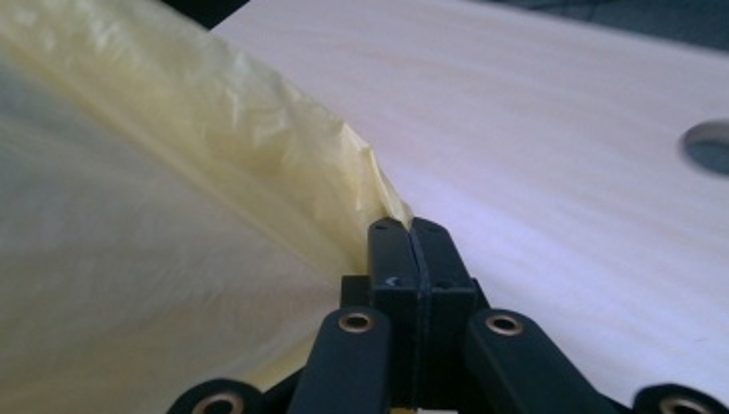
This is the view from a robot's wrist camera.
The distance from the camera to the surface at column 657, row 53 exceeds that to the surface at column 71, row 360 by 0.15 metres.
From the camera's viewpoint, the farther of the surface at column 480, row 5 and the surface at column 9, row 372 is the surface at column 480, row 5.
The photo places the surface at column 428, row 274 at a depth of 0.08 metres.
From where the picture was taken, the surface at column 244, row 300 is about 0.21 metres away.
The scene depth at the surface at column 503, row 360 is 0.06 metres.
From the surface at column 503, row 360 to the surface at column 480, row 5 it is 0.46 metres.
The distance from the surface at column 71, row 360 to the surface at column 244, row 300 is 0.08 metres.
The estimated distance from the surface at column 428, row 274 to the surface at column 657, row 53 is 0.36 metres.
